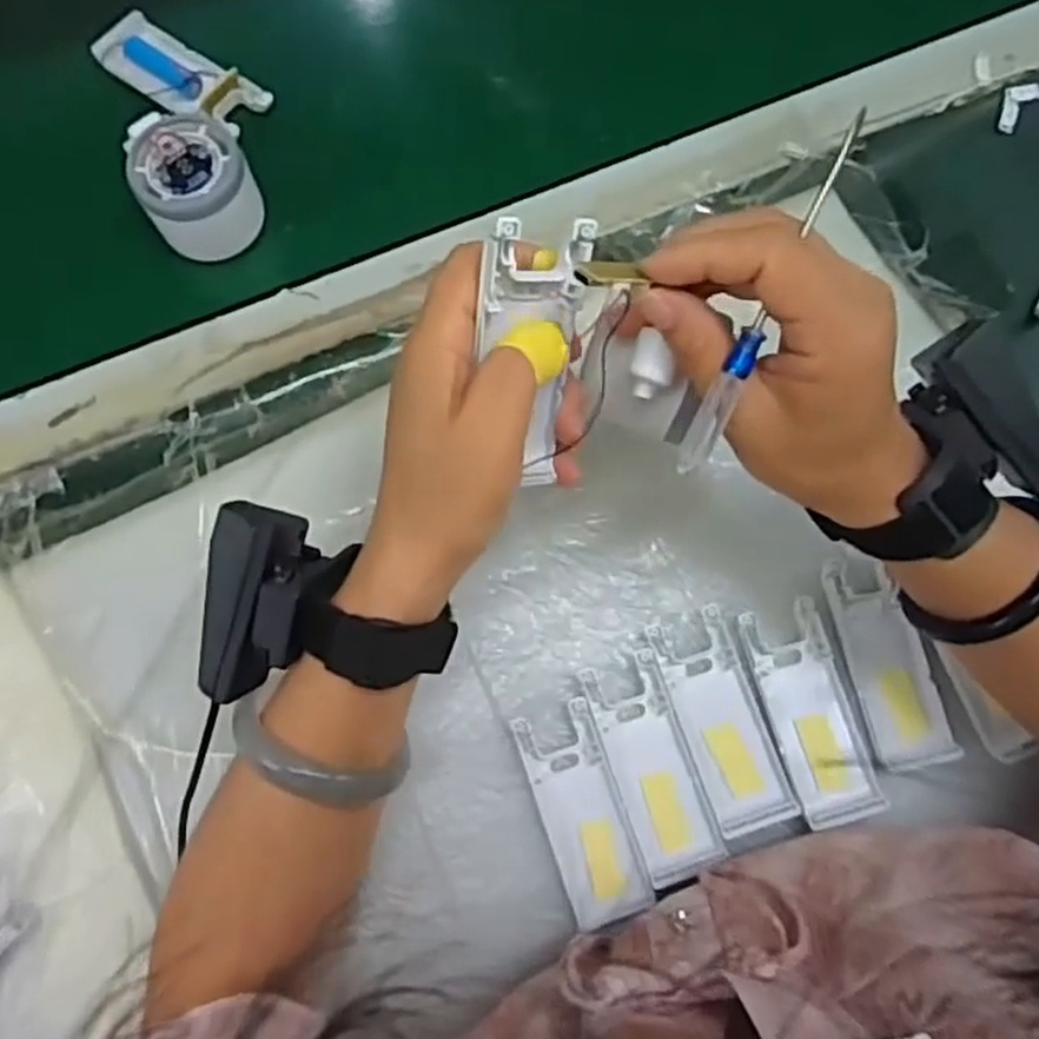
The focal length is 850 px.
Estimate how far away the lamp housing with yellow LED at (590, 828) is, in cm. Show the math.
Edge pixels: (520, 718), (595, 930)
Physical size ≈ 10.7 cm
Size in the image = √((595 − 520)² + (930 − 718)²) = 225 px
Depth = focal length × physical size / size in the image = 850 × 10.7 / 225 = 40.4 cm
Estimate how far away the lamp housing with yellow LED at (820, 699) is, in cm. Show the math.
Edge pixels: (750, 613), (828, 829)
Physical size ≈ 11.1 cm
Size in the image = √((828 − 750)² + (829 − 613)²) = 230 px
Depth = focal length × physical size / size in the image = 850 × 11.1 / 230 = 41.0 cm
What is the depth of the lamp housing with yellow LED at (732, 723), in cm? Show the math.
Edge pixels: (680, 618), (760, 829)
Physical size ≈ 11.0 cm
Size in the image = √((760 − 680)² + (829 − 618)²) = 226 px
Depth = focal length × physical size / size in the image = 850 × 11.0 / 226 = 41.4 cm
